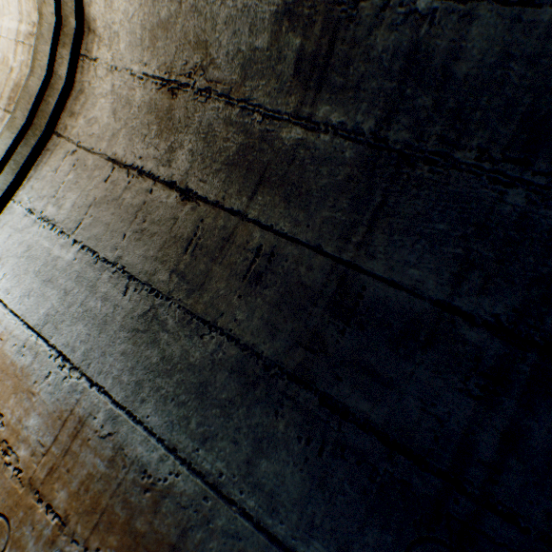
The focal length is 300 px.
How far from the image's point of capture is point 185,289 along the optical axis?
3.08 ft

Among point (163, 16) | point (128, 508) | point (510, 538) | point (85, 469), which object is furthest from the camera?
point (163, 16)

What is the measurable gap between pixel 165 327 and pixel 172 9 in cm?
105

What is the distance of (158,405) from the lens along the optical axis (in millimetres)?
844

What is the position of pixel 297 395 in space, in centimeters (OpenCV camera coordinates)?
(5, 31, 77)

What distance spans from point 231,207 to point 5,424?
1.00 m

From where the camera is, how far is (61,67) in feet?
4.13

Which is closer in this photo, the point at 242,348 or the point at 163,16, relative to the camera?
the point at 242,348

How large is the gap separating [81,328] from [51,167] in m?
0.73

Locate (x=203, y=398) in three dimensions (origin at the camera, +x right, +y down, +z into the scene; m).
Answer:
(-0.20, 0.34, 0.82)

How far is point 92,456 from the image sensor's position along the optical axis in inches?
33.2

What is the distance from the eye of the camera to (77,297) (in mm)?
1025

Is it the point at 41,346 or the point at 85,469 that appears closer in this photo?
the point at 85,469

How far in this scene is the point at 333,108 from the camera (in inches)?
34.1

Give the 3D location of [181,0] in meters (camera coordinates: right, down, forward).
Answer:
(-0.31, -0.89, 1.01)

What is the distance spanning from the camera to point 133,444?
2.71ft

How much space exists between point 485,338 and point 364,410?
324 mm

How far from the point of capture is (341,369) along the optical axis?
76 centimetres

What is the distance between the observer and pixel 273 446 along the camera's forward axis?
0.75 meters

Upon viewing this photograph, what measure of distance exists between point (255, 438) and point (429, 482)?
0.40m

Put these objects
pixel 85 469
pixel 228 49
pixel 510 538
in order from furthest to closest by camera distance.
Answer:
pixel 228 49 → pixel 85 469 → pixel 510 538

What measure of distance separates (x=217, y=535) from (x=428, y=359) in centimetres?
66

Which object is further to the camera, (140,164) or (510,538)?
(140,164)
